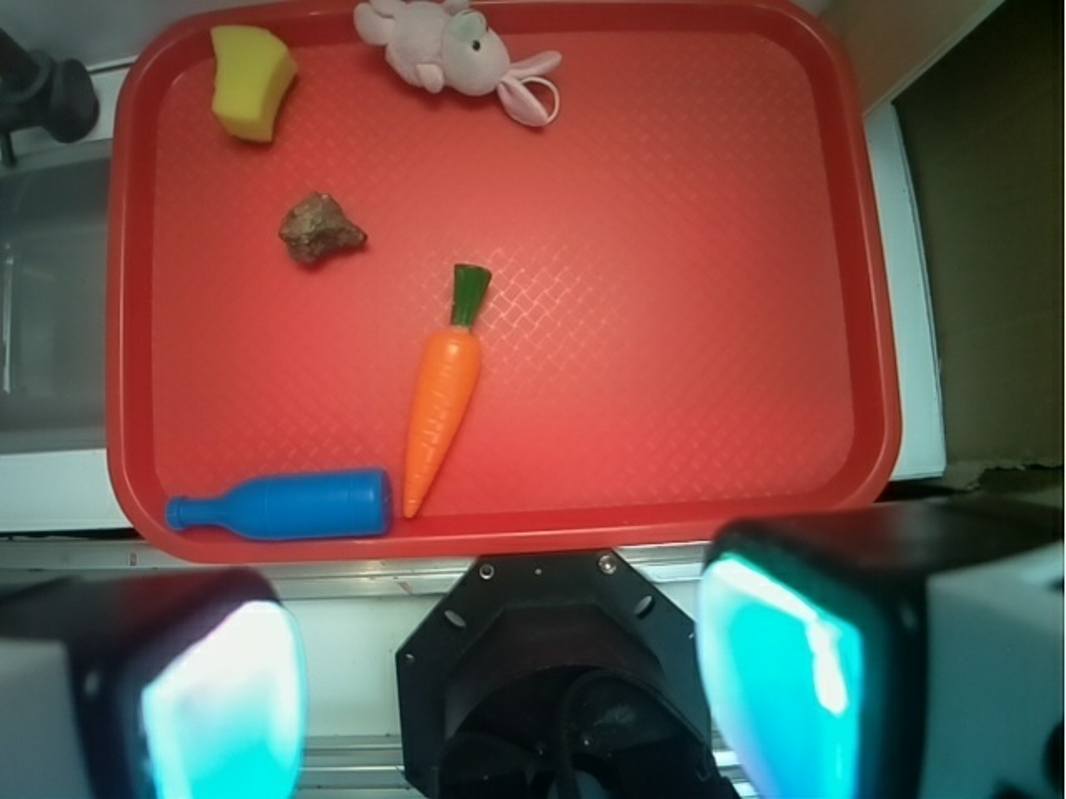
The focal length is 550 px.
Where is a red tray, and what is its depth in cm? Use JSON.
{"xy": [690, 373], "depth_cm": 29.8}
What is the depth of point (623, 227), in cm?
30.4
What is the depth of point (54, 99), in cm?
28.1
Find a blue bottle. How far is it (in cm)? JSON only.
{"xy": [330, 503], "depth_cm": 25.0}
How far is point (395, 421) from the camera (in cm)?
29.0
